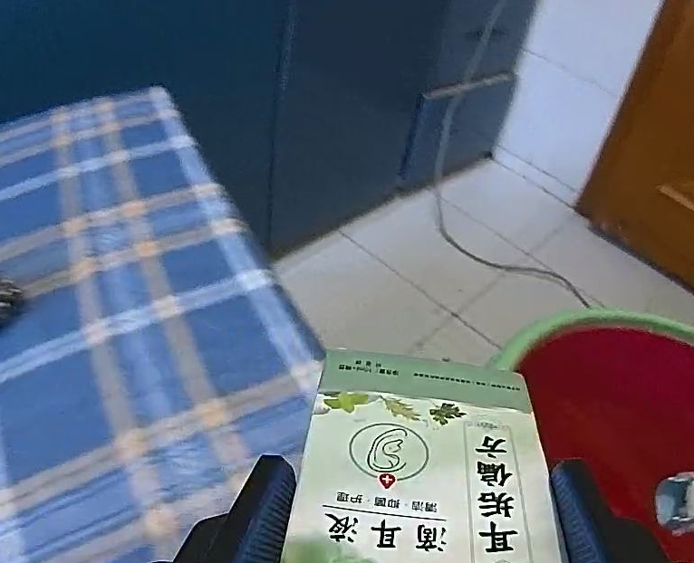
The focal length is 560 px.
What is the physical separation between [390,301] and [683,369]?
2.463 feet

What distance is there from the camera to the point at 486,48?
3.874ft

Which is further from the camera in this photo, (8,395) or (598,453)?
(598,453)

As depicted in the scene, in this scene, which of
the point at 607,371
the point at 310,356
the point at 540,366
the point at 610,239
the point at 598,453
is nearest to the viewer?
the point at 310,356

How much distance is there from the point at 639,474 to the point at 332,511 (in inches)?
17.03

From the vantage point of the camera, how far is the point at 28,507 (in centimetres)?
18.9

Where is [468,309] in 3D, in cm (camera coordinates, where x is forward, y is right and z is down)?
(110.1, 24.3, 5.5)

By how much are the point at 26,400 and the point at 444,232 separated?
1.113m

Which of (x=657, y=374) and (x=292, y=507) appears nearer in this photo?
(x=292, y=507)

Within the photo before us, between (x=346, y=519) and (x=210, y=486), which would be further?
(x=210, y=486)

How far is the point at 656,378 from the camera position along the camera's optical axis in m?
0.369

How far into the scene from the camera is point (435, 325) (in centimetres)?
105.5

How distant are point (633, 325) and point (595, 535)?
0.314 meters

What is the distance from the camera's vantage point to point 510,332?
106.7 cm

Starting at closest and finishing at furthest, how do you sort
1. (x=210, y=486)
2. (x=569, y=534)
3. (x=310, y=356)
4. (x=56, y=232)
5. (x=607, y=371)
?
(x=569, y=534) < (x=210, y=486) < (x=310, y=356) < (x=56, y=232) < (x=607, y=371)

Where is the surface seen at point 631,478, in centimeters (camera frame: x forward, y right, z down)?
(43.1, 25.1, 17.5)

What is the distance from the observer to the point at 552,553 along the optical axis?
0.091 m

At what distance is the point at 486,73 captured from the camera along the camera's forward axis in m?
1.241

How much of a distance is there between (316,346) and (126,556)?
0.130 meters

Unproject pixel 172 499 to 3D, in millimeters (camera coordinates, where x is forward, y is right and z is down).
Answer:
(202, -71, 83)

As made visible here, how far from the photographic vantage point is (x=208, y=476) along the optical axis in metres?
0.210

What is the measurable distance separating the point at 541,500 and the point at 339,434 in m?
0.045

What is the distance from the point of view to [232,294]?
0.283 metres
